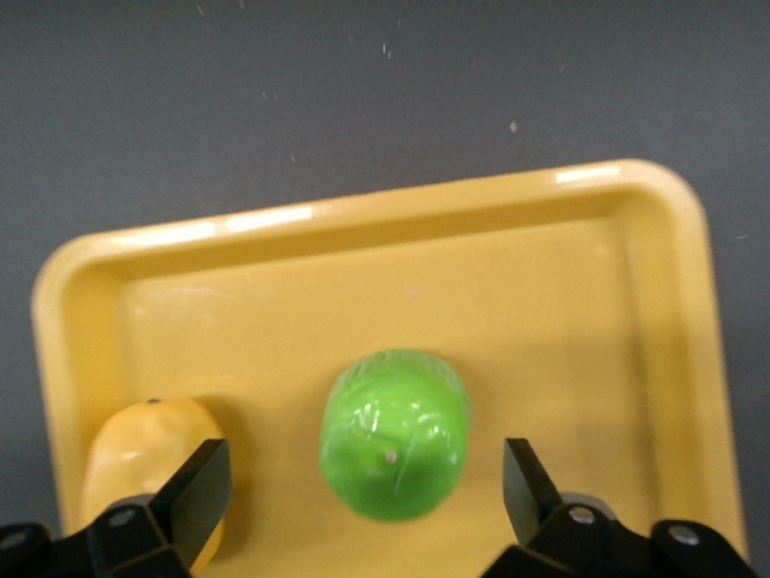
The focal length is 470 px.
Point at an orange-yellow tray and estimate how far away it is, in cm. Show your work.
Location: (560, 283)
Edges: (50, 433), (719, 351)
Size in the image = √((719 − 50)² + (433 − 351)²) = 674 px
True size ≈ 31.6 cm
Depth = focal length × true size ÷ size in the image = 470 × 31.6 ÷ 674 = 22.0 cm
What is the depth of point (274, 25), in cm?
24.3
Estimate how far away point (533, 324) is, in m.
0.239
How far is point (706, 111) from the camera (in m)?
0.234
